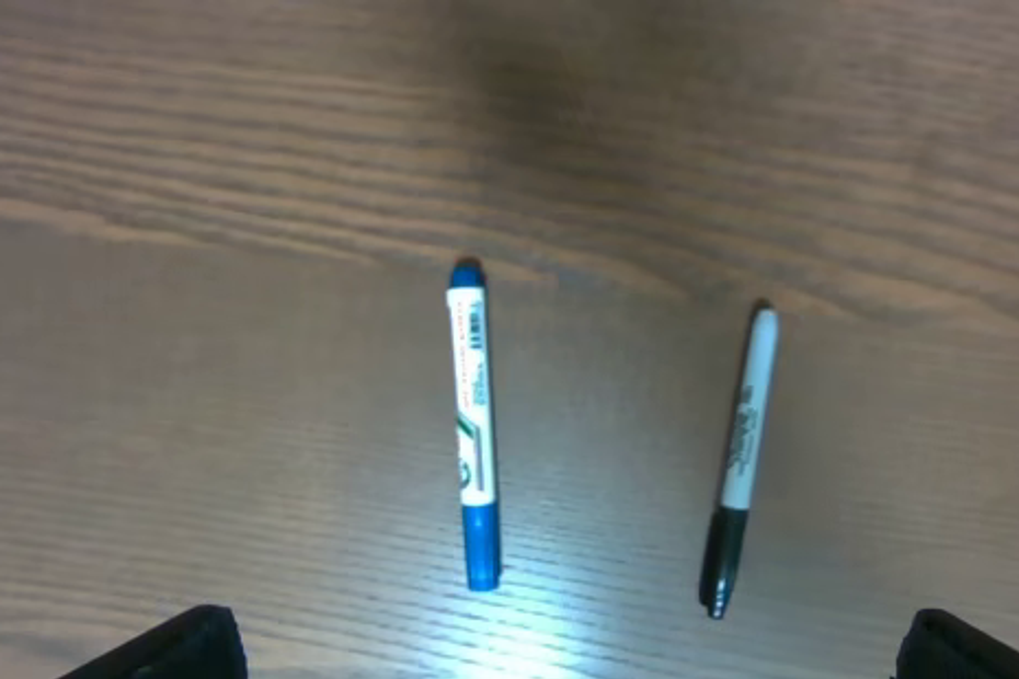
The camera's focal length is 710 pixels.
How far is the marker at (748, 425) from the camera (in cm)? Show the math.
Physical size: about 13.8 cm
Edges: (710, 617), (771, 310)
Size in the image = sqrt((771 - 710)^2 + (617 - 310)^2) = 313 px
Depth = focal length * physical size / size in the image = 710 * 13.8 / 313 = 31.3 cm
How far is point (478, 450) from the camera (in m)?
0.305
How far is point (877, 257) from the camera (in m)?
0.313
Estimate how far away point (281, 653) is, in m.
0.328
